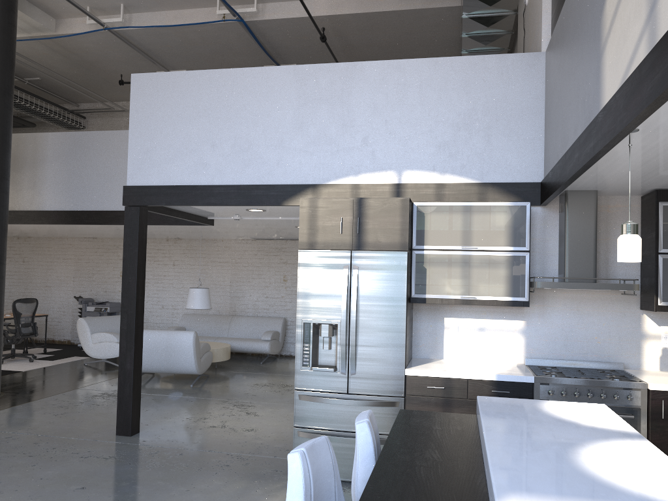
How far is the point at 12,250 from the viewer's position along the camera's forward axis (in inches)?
500

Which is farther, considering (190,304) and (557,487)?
(190,304)

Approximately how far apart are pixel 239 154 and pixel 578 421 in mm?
3854

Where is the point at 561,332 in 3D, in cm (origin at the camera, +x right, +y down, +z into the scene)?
(186, 60, 474)

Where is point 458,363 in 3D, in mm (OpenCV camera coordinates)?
(1008, 846, 4694)

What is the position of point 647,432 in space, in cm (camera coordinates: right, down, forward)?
(217, 120, 401)

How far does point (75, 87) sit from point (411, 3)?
7.15m

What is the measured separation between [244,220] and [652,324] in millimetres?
4911

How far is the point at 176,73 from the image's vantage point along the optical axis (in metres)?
5.54

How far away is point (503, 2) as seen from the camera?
22.8 ft

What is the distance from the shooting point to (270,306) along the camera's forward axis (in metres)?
11.4

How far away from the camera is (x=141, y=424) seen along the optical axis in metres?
5.95

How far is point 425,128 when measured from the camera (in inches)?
198

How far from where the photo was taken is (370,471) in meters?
2.43

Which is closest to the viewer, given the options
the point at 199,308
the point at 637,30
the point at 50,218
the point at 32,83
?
the point at 637,30

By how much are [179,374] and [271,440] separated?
13.1 ft

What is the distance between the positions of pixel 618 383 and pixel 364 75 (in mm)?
3238

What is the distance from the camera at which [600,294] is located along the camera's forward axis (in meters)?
4.69

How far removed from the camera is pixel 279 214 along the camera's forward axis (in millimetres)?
6747

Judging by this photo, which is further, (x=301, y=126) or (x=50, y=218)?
(x=50, y=218)

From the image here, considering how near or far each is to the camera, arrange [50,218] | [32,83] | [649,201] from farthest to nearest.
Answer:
[32,83], [50,218], [649,201]

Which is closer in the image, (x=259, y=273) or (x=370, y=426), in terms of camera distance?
(x=370, y=426)

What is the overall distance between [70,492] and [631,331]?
4.41 metres
